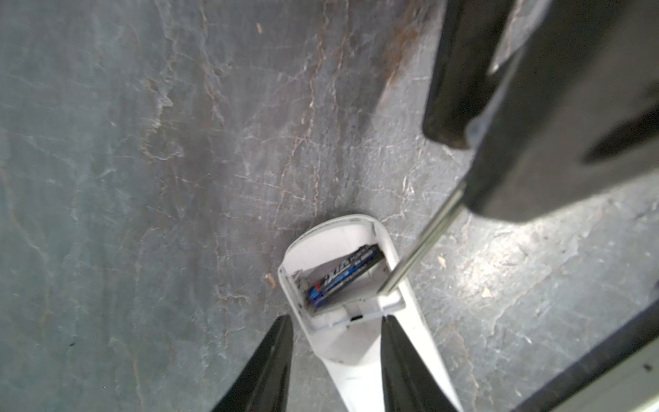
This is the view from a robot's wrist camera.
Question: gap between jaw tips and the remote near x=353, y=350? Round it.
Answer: Around 2 cm.

